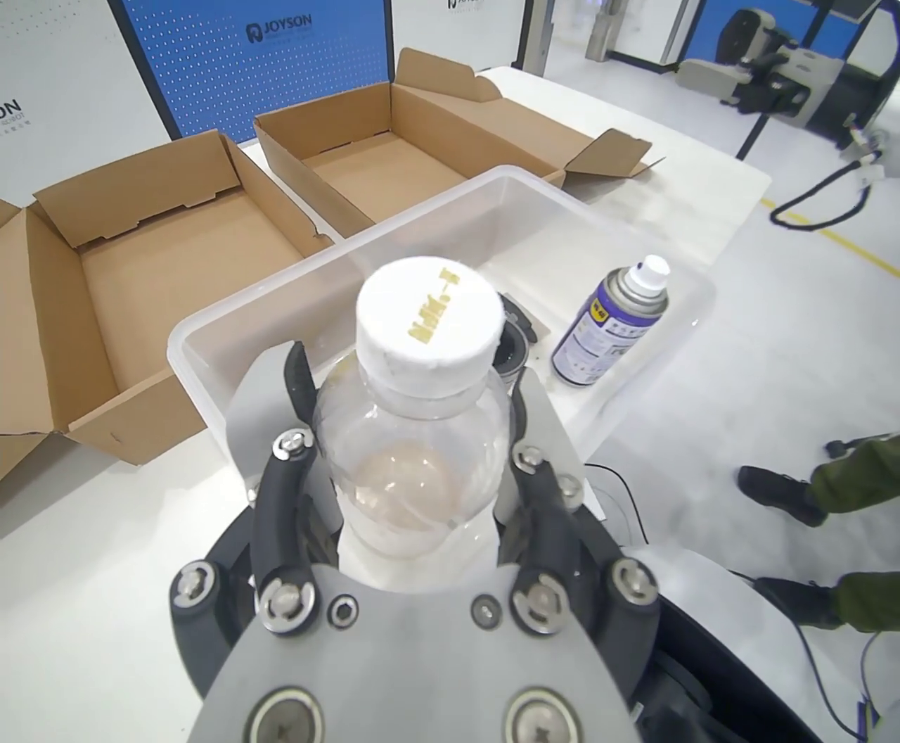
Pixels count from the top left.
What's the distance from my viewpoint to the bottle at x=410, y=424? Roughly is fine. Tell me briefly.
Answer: The bottle at x=410, y=424 sits 4 in from the camera.
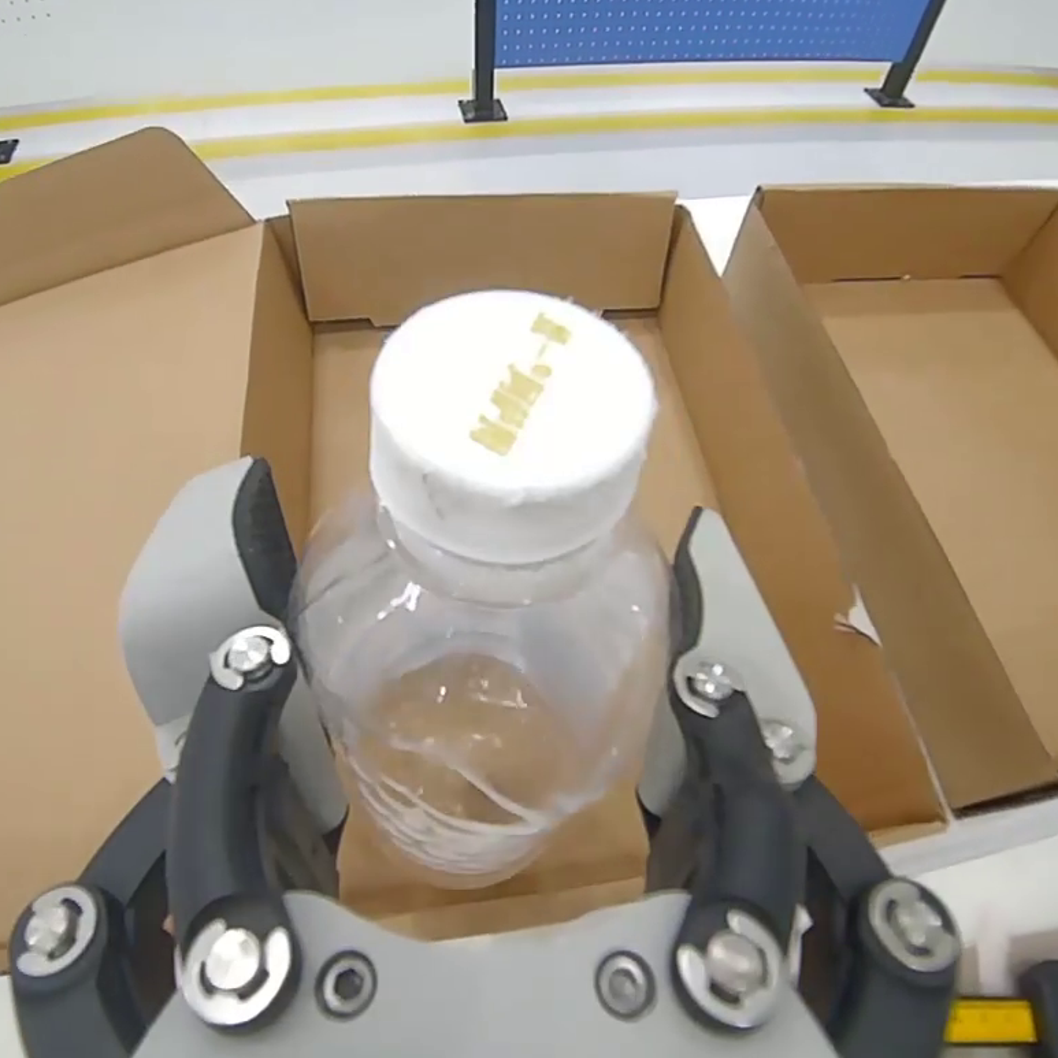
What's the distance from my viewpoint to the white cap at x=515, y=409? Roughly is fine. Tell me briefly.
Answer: The white cap at x=515, y=409 sits 3 in from the camera.
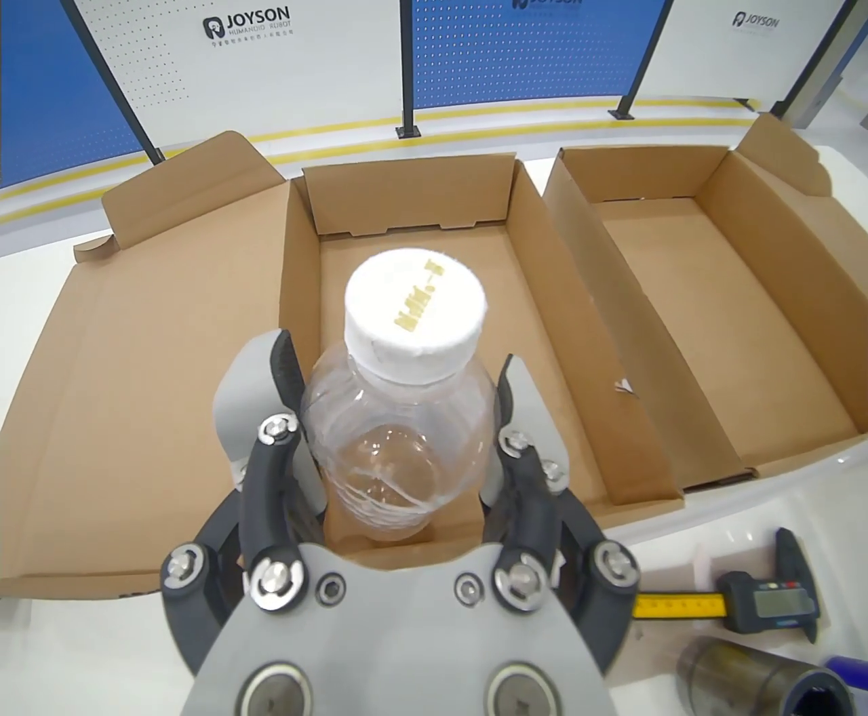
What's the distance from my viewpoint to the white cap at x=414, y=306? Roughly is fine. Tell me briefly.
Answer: The white cap at x=414, y=306 sits 3 in from the camera.
